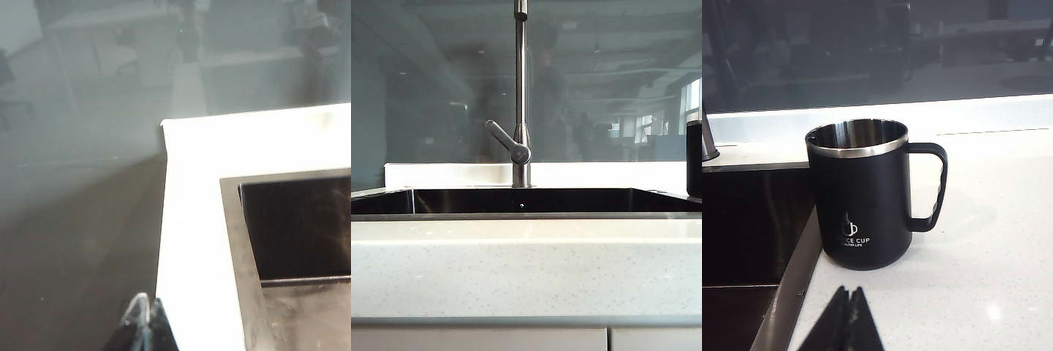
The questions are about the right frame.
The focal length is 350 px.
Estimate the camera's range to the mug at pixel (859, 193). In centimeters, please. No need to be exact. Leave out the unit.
26
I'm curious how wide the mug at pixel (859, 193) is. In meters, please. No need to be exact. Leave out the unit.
0.11
